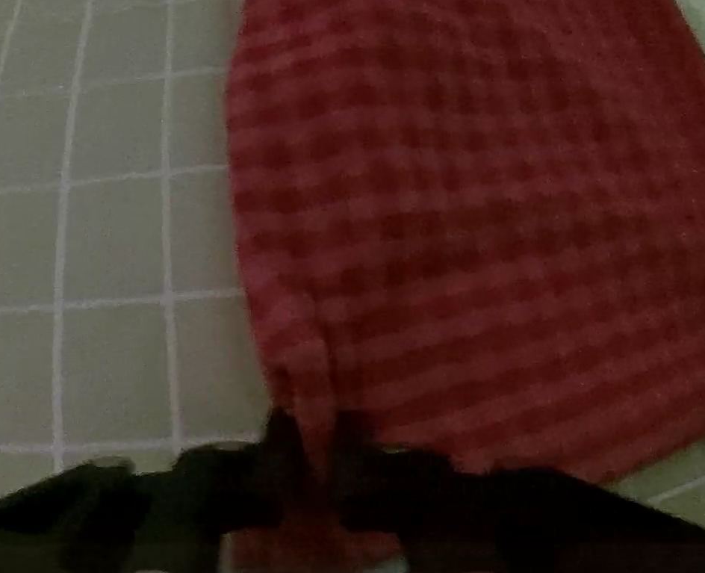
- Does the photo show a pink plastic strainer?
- no
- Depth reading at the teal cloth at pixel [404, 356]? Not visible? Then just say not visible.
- not visible
- Let me know the depth of the red striped cloth at pixel [480, 137]. Not visible? Then just say not visible.
- 17.5 centimetres
- What is the depth value of the pale green gridded mat at pixel [17, 122]? Not visible? Then just say not visible.
- 17.3 centimetres
